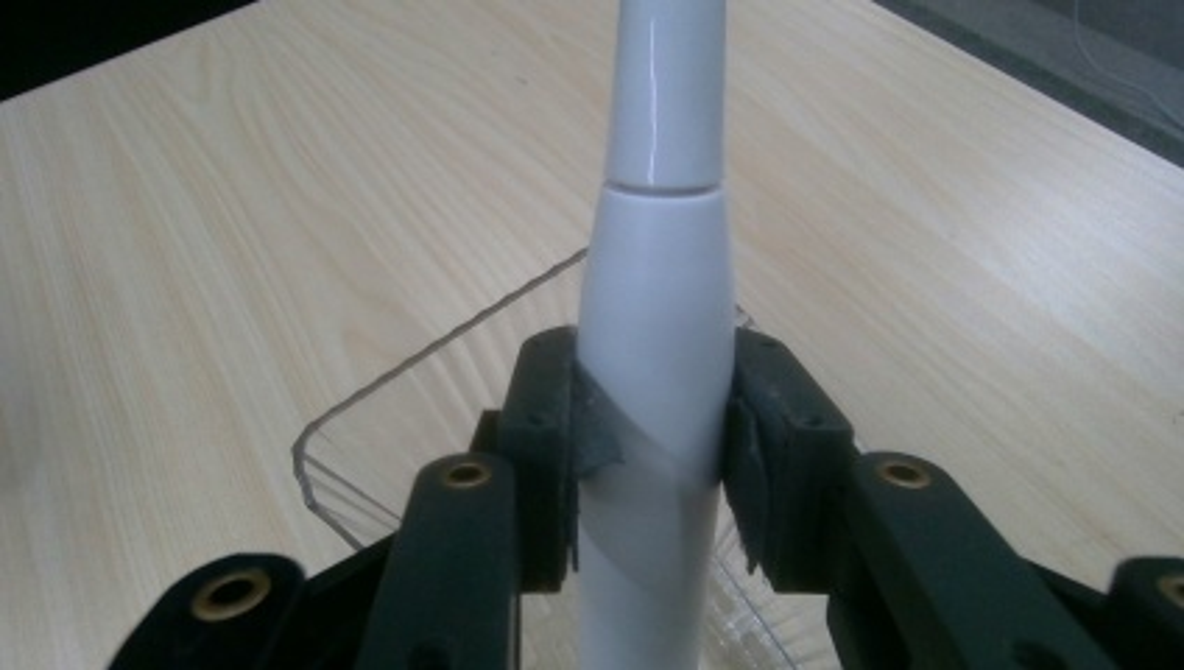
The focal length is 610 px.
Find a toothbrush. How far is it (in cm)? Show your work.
Position in the image: (654, 341)
Endpoints: (579, 334), (733, 334)
Size in pixels = 733 - 579 = 154 px
Physical size ~ 2.2 cm
Depth = focal length * physical size / size in pixels = 610 * 2.2 / 154 = 8.7 cm
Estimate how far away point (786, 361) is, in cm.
9.1
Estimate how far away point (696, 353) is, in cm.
8.4
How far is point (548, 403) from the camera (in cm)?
7.8
